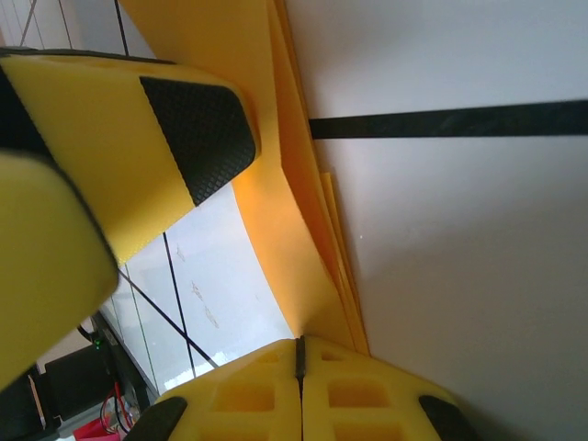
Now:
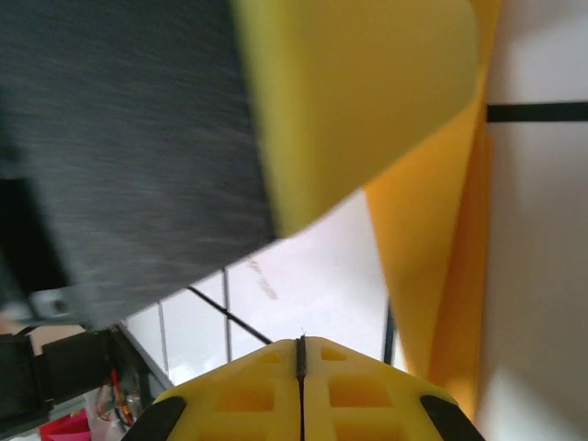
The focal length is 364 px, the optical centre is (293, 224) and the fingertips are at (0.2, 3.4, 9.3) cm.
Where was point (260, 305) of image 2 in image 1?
[208, 332]
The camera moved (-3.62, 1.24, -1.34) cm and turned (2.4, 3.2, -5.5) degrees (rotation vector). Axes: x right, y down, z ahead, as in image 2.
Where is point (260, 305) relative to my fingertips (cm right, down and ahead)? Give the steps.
Match in image 1: (208, 332)
Lens distortion: small
Corrected for the turn = (208, 332) rotated by (-2.4, -3.2, 5.5) degrees = (174, 341)
Parallax in x = 174 − 260 = -86 px
Pixels from centre = 174 − 293 = -119 px
Depth = (focal length × move right − pixels from centre × move ahead) / parallax = (364 × (-3.62) − (-119) × (-1.34)) / (-86) = (-1317.68 − 159.46) / (-86) = -1477.14 / (-86) = 17.2 cm
Right of the camera = (x − centre x) × depth / focal length = (260 − 293) × 17.2 / 364 = -1.6 cm
Down from the camera = (y − centre y) × depth / focal length = (305 − 224) × 17.2 / 364 = 3.8 cm
Offset = (right, down, depth) − fingertips = (-1.6, 3.8, 17.2) − (0.2, 3.4, 9.3) = (-1.8, 0.4, 7.9) cm
Between the fingers? no
